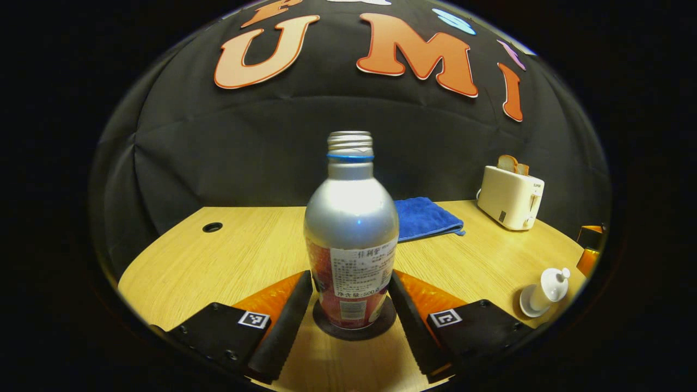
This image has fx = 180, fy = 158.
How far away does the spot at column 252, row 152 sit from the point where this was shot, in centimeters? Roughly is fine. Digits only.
38
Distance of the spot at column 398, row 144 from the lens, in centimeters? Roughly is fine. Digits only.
41
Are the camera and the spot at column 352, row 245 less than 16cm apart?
Yes.
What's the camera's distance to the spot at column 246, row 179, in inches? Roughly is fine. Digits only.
16
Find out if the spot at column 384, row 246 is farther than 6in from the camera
No.
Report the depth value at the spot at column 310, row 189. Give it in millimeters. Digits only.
448
